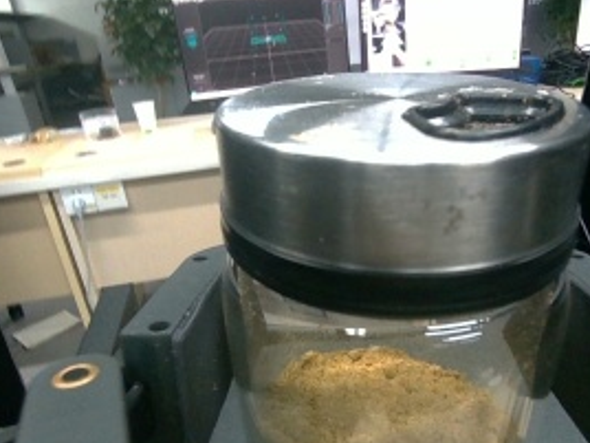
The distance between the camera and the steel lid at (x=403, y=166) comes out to 2.0 in.
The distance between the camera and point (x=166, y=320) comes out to 2.8 in.
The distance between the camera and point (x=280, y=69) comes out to 75.1 in.
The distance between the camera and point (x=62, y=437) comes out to 2.1 in.
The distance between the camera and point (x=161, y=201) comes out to 53.8 in.
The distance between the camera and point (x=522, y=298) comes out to 2.3 in.
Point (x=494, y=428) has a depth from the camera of 2.6 in.
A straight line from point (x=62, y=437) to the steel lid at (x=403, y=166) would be 1.8 in long.
